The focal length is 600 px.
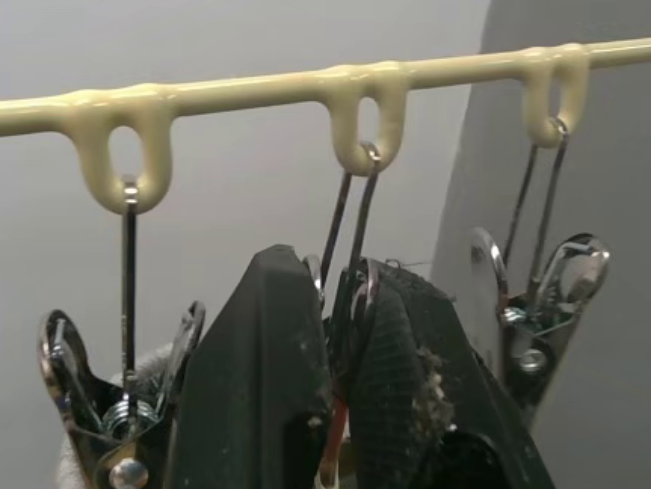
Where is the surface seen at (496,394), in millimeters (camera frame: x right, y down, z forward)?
(19, 17, 71)

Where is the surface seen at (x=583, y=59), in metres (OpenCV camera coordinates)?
(0.057, -0.041, 0.136)

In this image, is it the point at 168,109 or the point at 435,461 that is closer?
the point at 435,461

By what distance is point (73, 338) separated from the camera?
11.8cm

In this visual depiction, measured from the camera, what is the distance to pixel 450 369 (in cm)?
7.1

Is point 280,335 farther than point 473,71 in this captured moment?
No

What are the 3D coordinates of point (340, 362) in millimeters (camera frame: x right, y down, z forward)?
(2, 18, 92)

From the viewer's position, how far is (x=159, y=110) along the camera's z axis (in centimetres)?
10.0

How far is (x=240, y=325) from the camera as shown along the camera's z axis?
7.6cm

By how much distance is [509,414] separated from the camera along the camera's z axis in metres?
0.07

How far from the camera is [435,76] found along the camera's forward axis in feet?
0.41

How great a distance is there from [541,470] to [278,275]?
0.139 ft

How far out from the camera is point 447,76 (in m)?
0.13

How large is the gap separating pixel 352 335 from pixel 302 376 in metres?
0.02

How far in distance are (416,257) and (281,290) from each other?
3.072 feet

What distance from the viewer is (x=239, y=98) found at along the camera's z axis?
107 millimetres

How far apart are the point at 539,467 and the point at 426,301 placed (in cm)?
2.6

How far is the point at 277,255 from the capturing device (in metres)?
0.10

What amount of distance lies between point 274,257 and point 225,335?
2.5cm
